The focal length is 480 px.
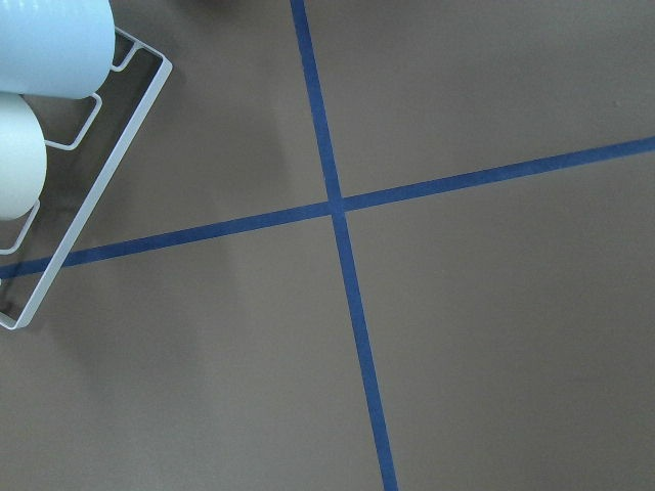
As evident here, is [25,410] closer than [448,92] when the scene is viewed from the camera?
No

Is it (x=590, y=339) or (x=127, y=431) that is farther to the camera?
(x=127, y=431)

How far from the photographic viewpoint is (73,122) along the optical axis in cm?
35.7

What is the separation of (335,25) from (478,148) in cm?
13.7

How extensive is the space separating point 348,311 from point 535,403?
0.487ft

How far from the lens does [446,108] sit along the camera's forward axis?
1.120 ft

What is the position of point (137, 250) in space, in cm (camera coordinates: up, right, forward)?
(-0.1, -14.3, 35.7)

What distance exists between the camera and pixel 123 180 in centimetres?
35.6

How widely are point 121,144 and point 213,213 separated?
8.6 cm

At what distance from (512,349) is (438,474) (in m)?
0.10

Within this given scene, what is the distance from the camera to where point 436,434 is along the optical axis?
0.34 metres

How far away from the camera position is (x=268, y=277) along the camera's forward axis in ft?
1.15

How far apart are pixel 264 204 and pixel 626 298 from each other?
267 mm

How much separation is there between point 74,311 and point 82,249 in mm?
48

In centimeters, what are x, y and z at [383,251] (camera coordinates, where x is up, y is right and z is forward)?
(-0.2, 4.0, 34.5)

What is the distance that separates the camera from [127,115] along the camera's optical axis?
0.35 metres

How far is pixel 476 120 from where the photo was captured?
0.34 m

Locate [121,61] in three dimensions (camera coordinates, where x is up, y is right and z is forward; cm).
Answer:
(13.9, -15.4, 35.4)

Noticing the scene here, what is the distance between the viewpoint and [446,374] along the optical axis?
343mm

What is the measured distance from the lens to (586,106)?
0.34 meters
